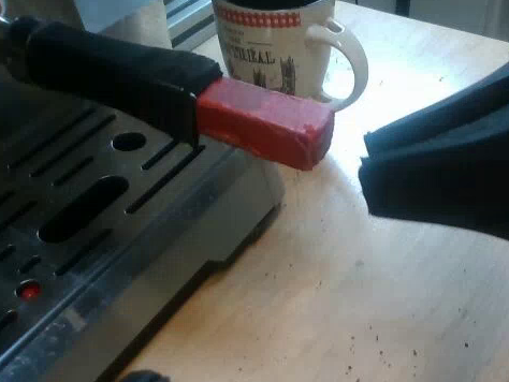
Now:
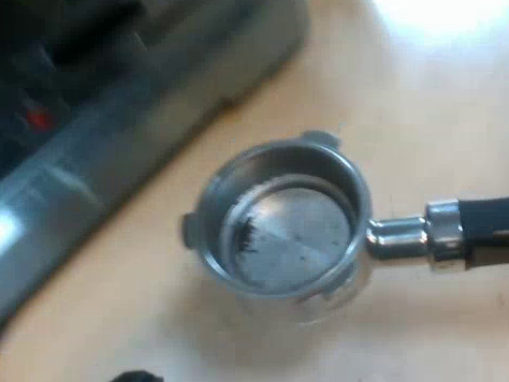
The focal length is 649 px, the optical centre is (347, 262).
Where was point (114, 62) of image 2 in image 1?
[99, 228]
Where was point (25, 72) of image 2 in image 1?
[13, 245]
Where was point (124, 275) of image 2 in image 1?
out of view
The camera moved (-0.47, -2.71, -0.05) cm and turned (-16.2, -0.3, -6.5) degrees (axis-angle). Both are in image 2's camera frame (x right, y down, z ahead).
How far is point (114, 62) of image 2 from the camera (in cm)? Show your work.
Same point in image 1: (99, 228)
Lens distortion: small
With the camera's turn undone = (99, 228) rotated by (16.2, 0.3, 6.5) degrees = (104, 6)
Disparity in y = 6 - 62 = -56 px
Pixels from centre = 6 - 262 = -256 px
Depth = (focal length * move down - pixels from centre * move ahead) / disparity = (649 * (-2.71) - (-256) * (-0.05)) / (-56) = (-1758.79 - 12.8) / (-56) = -1771.59 / (-56) = 31.6 cm
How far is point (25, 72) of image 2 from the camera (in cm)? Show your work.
Same point in image 1: (13, 245)
Lens distortion: small
With the camera's turn undone = (13, 245) rotated by (16.2, 0.3, 6.5) degrees = (13, 15)
Disparity in y = 15 - 72 = -57 px
Pixels from centre = 15 - 262 = -247 px
Depth = (focal length * move down - pixels from centre * move ahead) / disparity = (649 * (-2.71) - (-247) * (-0.05)) / (-57) = (-1758.79 - 12.35) / (-57) = -1771.14 / (-57) = 31.1 cm
